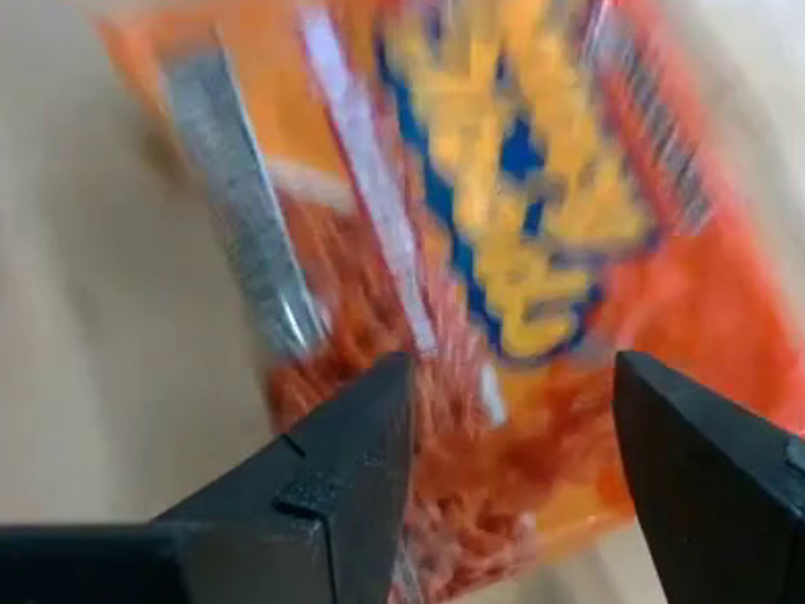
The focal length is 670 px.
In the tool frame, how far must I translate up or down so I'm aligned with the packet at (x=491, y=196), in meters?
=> up: 0.023 m
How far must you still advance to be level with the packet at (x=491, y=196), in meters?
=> 0.038 m
